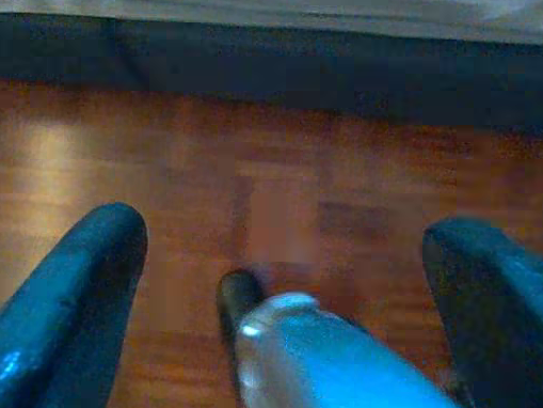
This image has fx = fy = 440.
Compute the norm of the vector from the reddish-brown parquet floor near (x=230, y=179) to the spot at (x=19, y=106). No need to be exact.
340 millimeters.
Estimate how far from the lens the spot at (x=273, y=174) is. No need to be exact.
667 millimeters.
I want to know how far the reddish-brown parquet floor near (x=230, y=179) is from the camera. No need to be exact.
659 millimeters.
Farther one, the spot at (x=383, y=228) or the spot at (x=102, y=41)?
The spot at (x=383, y=228).
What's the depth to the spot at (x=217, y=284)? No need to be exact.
648 millimeters.
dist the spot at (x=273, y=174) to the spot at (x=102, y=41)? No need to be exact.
321 millimeters.
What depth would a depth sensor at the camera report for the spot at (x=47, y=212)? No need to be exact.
647 millimeters.
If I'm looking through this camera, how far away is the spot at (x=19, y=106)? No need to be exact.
640 millimeters.
